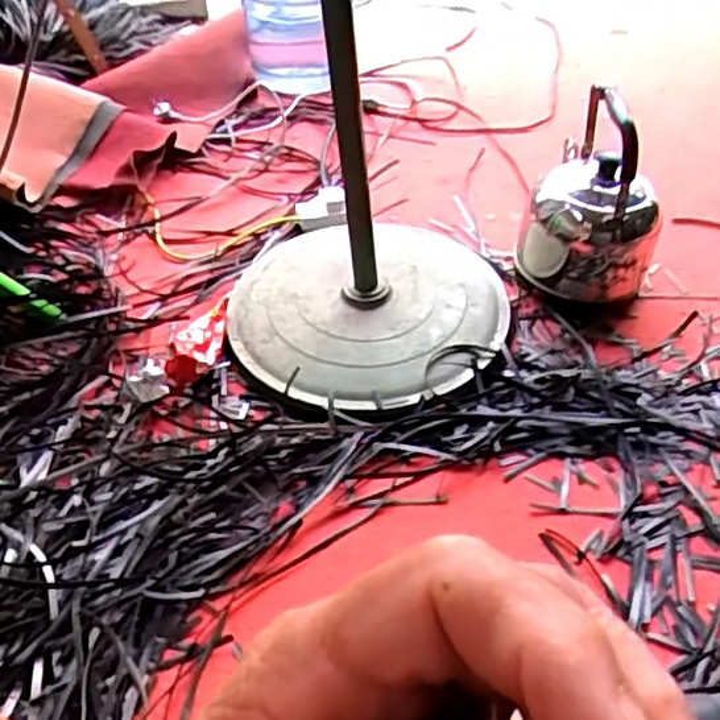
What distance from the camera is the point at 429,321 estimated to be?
1.15 m

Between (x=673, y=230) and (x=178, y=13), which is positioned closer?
(x=673, y=230)

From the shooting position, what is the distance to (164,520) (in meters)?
0.94

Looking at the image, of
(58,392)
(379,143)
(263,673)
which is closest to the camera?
(263,673)

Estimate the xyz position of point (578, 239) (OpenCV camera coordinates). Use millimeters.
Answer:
(338, -187, 1186)

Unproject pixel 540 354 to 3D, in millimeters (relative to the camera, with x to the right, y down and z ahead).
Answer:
(272, -9, 1159)

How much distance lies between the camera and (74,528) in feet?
3.02

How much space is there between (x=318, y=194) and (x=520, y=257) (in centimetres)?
40.2

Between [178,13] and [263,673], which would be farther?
[178,13]

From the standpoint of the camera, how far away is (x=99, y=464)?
981 mm

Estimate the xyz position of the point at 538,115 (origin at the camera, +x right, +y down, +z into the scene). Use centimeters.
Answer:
(44.2, -60.5, 189.7)

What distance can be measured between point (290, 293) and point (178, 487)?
0.38m

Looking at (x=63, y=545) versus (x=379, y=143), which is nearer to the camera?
(x=63, y=545)

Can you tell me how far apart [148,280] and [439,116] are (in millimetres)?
795

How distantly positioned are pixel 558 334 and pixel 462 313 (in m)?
0.16

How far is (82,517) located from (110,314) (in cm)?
36.4

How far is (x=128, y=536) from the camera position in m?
0.92

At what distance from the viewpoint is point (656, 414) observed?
1.06 m

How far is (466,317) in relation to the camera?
3.804 ft

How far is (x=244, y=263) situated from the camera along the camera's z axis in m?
1.32

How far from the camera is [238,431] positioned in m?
1.04

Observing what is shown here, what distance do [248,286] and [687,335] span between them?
2.279ft

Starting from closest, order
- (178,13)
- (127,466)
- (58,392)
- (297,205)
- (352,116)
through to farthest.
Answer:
(352,116) < (127,466) < (58,392) < (297,205) < (178,13)
